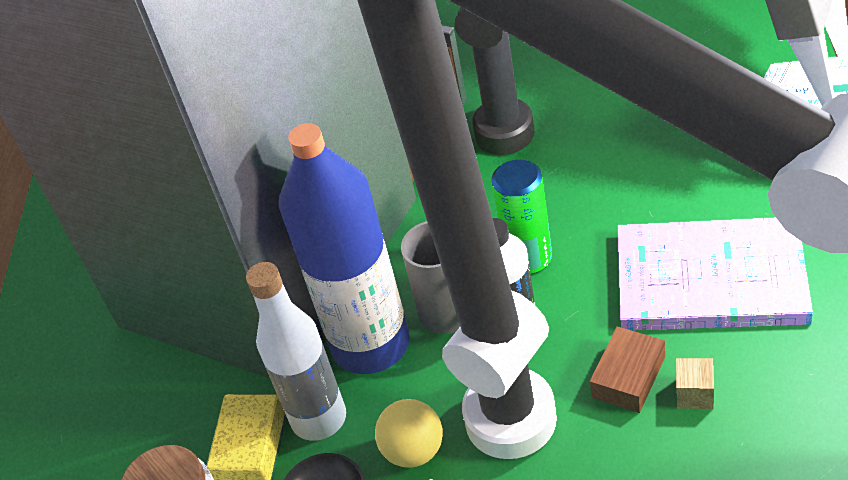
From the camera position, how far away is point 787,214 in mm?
800

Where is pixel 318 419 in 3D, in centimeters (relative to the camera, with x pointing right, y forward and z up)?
(-10.6, 127.2, -18.1)

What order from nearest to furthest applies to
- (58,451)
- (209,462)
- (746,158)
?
(746,158)
(209,462)
(58,451)

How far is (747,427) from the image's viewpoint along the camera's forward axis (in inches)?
48.28

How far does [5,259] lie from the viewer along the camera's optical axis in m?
2.731

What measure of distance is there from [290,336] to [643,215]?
46.2 cm

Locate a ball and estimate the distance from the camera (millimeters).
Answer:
[408, 433], 1212 millimeters

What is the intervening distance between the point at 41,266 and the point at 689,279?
0.770m

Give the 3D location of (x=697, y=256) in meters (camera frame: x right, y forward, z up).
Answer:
(0.293, 1.352, -0.018)

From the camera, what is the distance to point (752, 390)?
4.112 ft

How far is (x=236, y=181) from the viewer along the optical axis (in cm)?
115.0

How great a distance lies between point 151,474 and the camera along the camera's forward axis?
1158mm

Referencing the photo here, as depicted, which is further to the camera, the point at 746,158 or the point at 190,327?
the point at 190,327

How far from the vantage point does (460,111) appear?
968 mm

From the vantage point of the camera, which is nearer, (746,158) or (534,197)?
(746,158)

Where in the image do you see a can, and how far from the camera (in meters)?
(524, 208), 1.316 meters

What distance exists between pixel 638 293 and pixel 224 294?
0.432m

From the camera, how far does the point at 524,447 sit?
4.032ft

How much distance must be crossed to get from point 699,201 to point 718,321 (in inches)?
7.10
